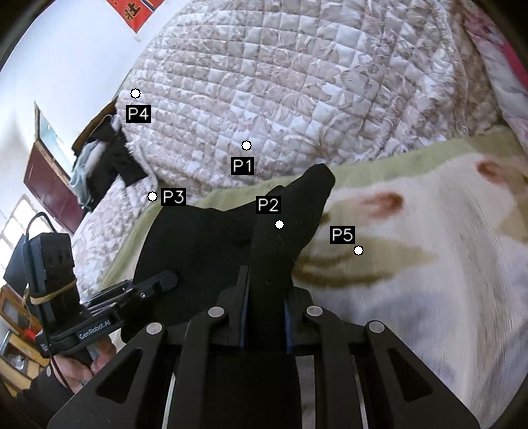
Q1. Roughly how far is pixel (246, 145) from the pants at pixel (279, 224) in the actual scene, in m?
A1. ~0.296 metres.

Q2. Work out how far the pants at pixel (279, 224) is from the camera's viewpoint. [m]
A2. ~0.131 metres.

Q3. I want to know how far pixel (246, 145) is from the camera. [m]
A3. ~0.382 metres.

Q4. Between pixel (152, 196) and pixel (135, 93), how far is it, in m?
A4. ~0.320 metres.

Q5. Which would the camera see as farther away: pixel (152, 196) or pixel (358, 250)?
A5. Pixel (152, 196).

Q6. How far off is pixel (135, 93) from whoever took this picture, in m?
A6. ~0.409 metres.

